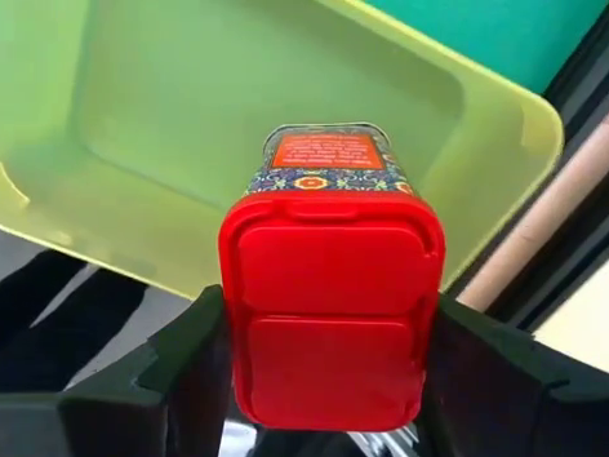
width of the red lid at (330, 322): 4.3 cm
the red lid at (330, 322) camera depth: 9.0 cm
